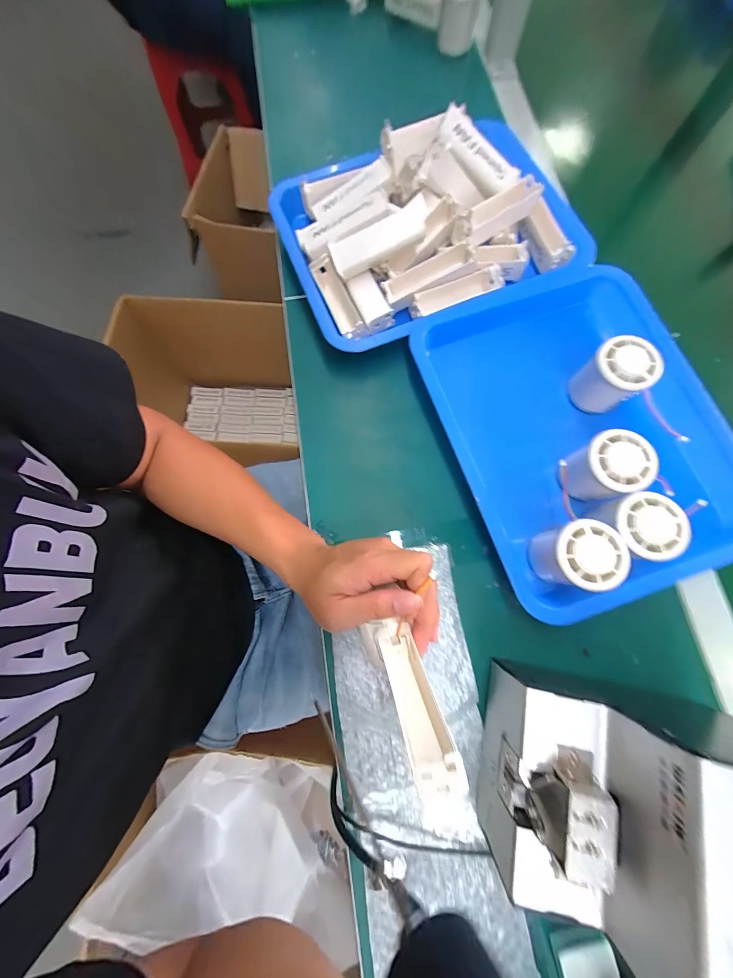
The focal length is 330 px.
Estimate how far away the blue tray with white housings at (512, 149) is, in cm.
37.8
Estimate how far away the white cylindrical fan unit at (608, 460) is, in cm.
30.9
